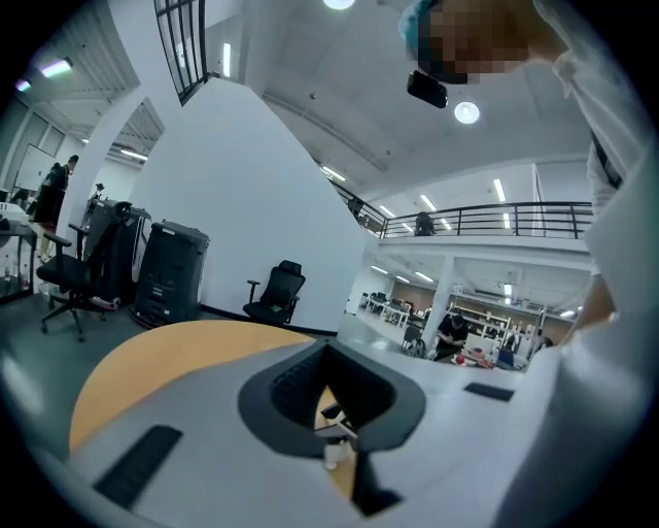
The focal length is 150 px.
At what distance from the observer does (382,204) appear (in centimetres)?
739.5

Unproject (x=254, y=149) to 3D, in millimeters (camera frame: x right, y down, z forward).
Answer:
(-1062, -1633, 1767)

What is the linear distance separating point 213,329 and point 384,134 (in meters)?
5.987

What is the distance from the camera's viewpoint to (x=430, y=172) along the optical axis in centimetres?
381.3

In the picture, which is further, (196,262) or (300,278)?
(300,278)

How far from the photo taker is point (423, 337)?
111.89 inches

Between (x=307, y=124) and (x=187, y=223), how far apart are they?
16.835ft

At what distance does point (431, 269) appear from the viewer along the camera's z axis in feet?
18.227

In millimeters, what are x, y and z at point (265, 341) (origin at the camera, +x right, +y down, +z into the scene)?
(-268, 319, 576)

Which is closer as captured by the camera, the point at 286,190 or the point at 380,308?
the point at 286,190

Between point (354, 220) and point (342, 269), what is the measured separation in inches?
37.23

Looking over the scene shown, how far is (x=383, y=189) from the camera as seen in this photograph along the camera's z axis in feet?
18.710

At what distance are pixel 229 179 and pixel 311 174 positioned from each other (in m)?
1.221

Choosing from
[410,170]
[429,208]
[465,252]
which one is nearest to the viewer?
[465,252]

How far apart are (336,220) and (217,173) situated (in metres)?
1.907

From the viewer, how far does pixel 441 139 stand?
10.656ft

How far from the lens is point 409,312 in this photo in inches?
253.92

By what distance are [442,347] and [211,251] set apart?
141.36 inches

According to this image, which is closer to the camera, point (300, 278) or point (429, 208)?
point (300, 278)

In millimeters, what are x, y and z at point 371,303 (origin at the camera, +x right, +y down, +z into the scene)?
(1982, 1890, 7259)

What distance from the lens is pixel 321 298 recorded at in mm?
2637

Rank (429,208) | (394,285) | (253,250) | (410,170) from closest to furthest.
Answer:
(253,250) < (410,170) < (429,208) < (394,285)

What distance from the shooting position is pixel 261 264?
206.9 cm
